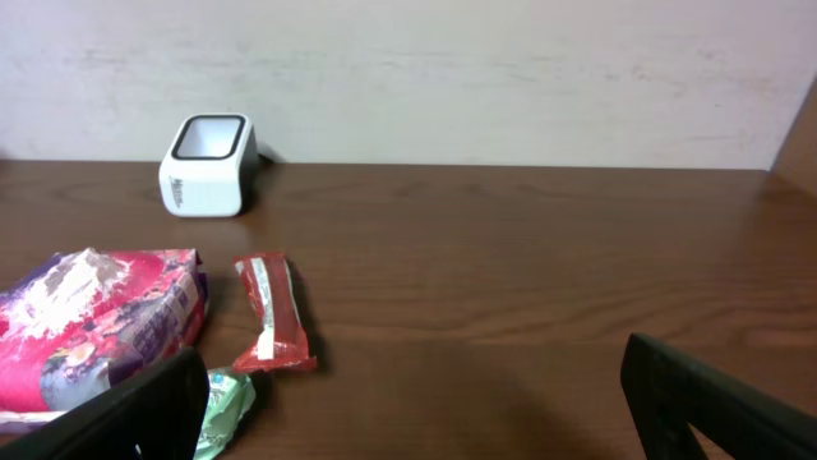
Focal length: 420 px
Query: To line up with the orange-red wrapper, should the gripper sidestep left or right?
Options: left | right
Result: left
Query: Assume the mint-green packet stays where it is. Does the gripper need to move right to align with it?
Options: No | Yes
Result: No
